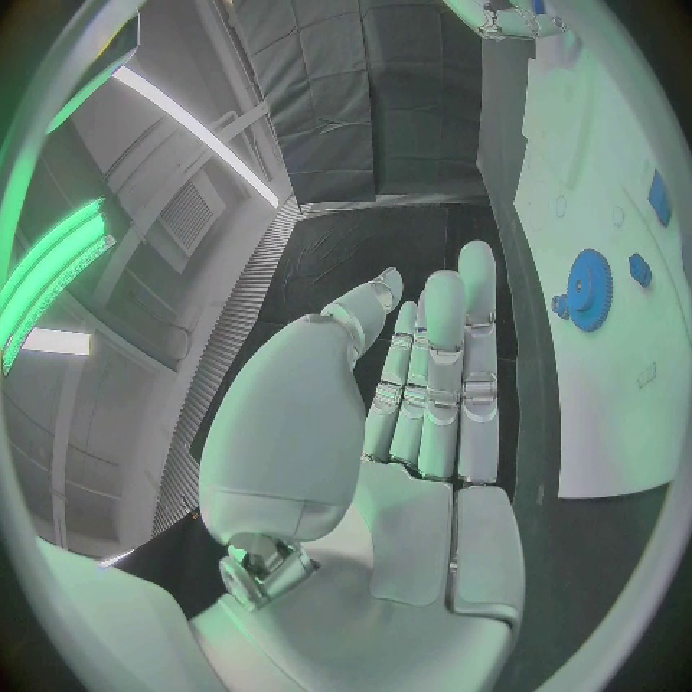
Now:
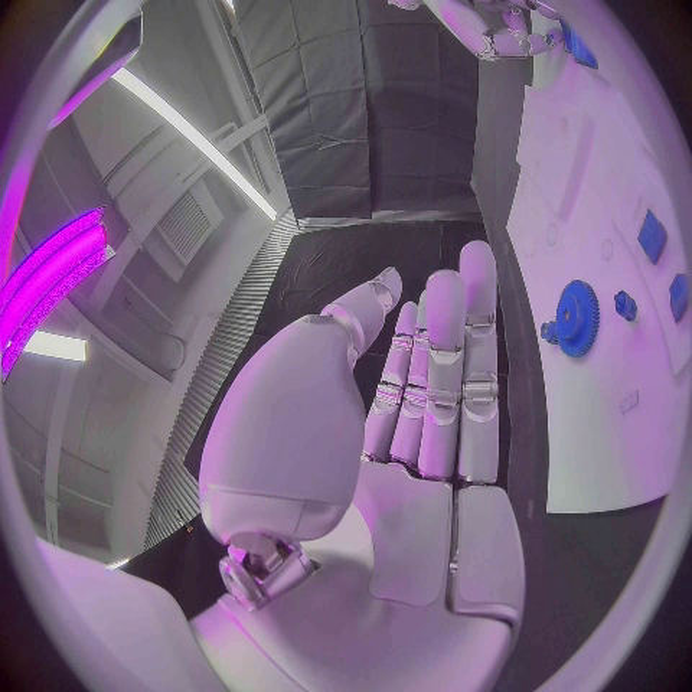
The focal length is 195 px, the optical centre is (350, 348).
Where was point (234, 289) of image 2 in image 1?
[237, 277]
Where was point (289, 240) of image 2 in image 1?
[291, 226]
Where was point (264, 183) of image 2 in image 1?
[266, 170]
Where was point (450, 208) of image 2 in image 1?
[455, 190]
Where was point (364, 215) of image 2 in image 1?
[367, 198]
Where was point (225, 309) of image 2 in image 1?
[229, 297]
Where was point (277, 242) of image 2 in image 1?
[280, 229]
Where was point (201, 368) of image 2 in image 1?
[205, 357]
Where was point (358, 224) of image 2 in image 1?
[361, 207]
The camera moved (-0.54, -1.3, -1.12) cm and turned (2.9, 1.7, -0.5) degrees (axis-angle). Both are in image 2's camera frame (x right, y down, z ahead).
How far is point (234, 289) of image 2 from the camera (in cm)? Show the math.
Same point in image 1: (237, 277)
Lens distortion: too large to triangulate
Depth by eye ≈ 140.2 cm
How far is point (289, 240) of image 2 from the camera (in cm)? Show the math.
Same point in image 1: (291, 226)
Lens distortion: too large to triangulate
Depth by eye ≈ 140.4 cm
